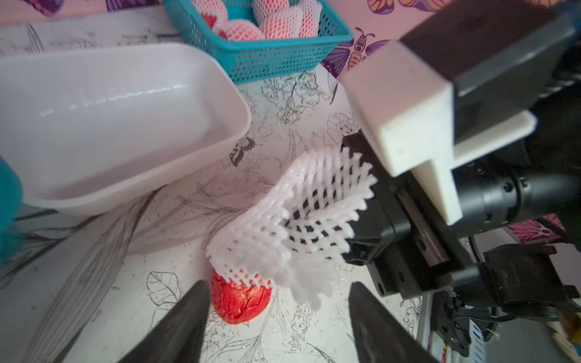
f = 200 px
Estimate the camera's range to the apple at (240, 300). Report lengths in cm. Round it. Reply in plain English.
Relative to the camera, the apple at (240, 300) sits at a depth of 19cm.

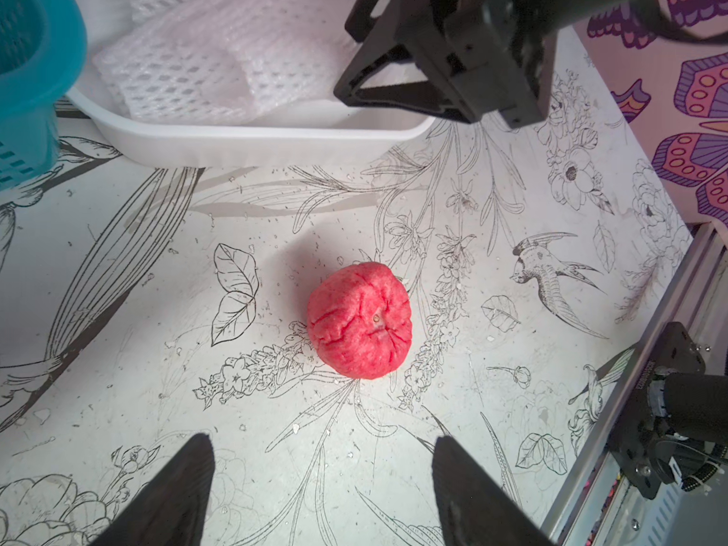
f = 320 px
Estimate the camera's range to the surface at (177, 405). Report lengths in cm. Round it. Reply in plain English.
Relative to the camera, the surface at (177, 405) sits at a depth of 19cm.

